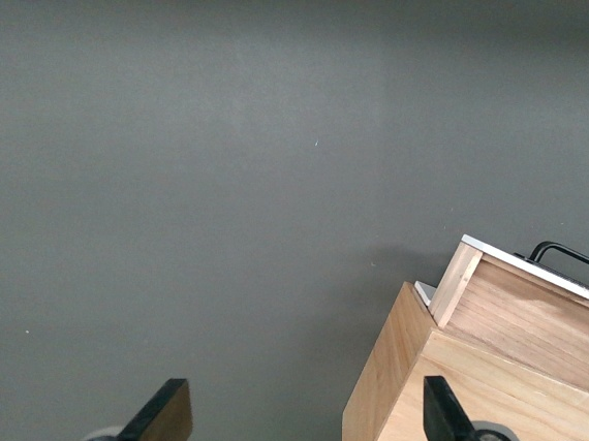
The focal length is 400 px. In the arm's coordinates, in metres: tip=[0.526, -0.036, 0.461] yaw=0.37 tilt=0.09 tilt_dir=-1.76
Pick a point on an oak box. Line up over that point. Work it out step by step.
Oak box: at (413, 412)
Where the gripper would land: (341, 243)
Offset right in the picture ≈ 0.085 m
Offset up in the picture ≈ -0.164 m
Picture right, in the arm's axes = (cos(yaw), sin(yaw)) = (cos(0.37), sin(0.37)) = (0.932, 0.362)
Picture up, in the arm's axes = (-sin(yaw), cos(yaw)) = (-0.362, 0.932)
Move = offset right × picture right + offset up × picture up = 0.085 × (0.932, 0.362) + (-0.164) × (-0.362, 0.932) = (0.139, -0.122) m
Goal = tip + move = (0.526, -0.036) + (0.139, -0.122) = (0.665, -0.158) m
Distance to move = √(0.139² + (-0.122)²) = 0.185 m
Already lined up (within 0.02 m)? 0.185 ≥ 0.02, so no
